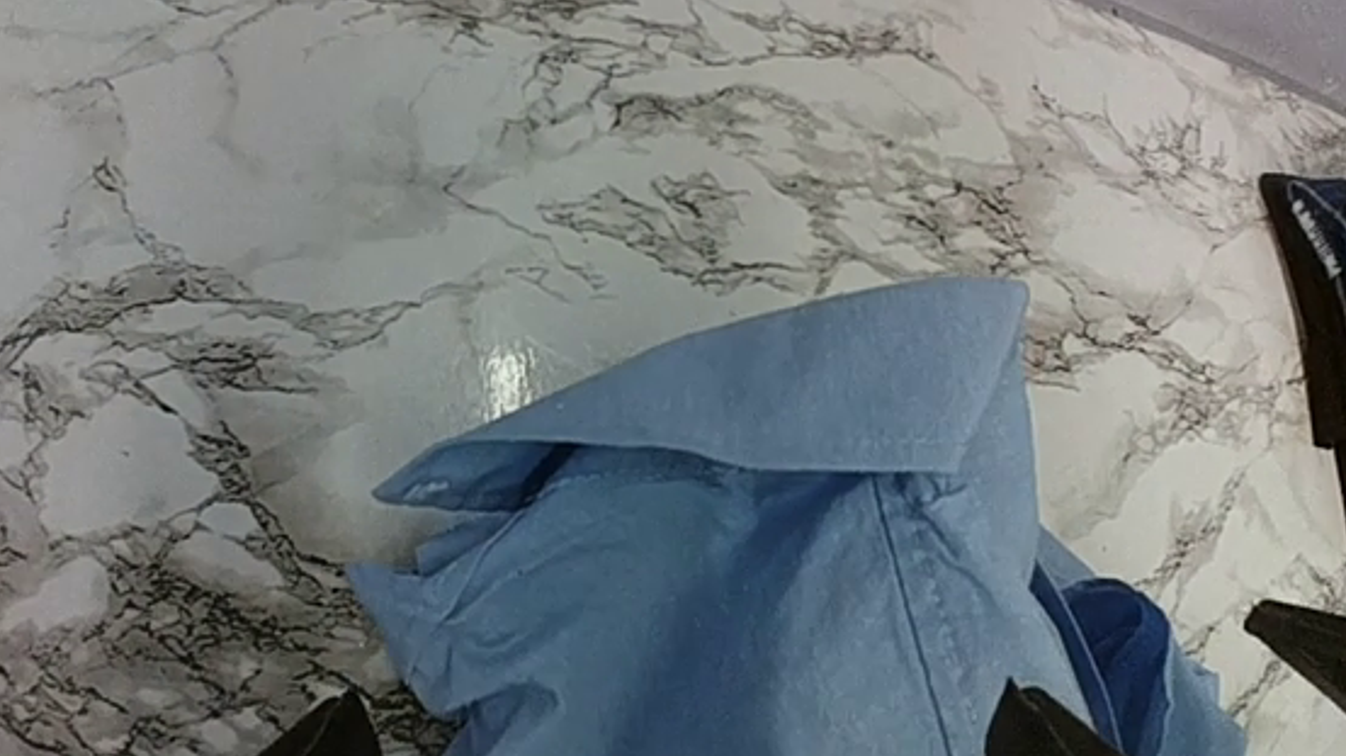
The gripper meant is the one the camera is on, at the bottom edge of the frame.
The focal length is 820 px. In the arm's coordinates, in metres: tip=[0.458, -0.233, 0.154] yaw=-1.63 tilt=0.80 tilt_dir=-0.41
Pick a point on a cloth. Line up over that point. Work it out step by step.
Cloth: at (722, 621)
Spot straight below the gripper: (575, 687)
Offset right in the picture: about 0.027 m
Offset up in the picture: about 0.014 m
Picture right, in the arm's axes = (cos(yaw), sin(yaw)) = (cos(-1.63), sin(-1.63)) = (-0.059, -0.998)
Picture up, in the arm's axes = (-sin(yaw), cos(yaw)) = (0.998, -0.059)
Move = offset right * picture right + offset up * picture up = 0.027 * (-0.059, -0.998) + 0.014 * (0.998, -0.059) = (0.012, -0.028) m
Target = tip + move = (0.458, -0.233) + (0.012, -0.028) = (0.470, -0.261) m
Distance to move = sqrt(0.012^2 + (-0.028)^2) = 0.030 m
Already lined up (within 0.02 m)? 0.030 >= 0.02, so no
